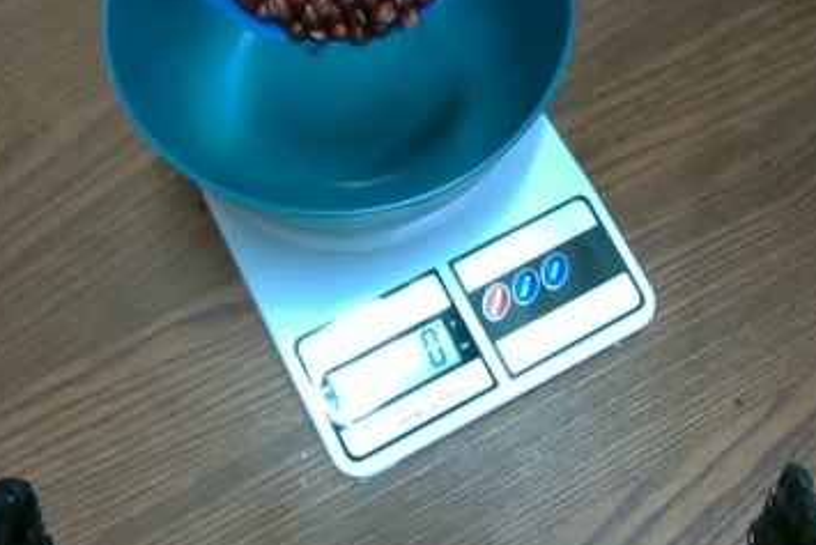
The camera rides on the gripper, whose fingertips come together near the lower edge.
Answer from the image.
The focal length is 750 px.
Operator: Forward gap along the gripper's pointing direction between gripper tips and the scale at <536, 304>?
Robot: ~20.7 cm
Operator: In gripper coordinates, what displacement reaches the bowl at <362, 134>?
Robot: 2.2 cm left, 2.5 cm down, 25.4 cm forward
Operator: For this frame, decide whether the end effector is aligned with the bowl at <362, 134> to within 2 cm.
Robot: no
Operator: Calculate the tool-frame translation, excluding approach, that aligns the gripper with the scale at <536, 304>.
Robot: 5.4 cm right, 8.6 cm down
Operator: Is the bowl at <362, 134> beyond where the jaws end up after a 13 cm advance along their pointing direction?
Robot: yes
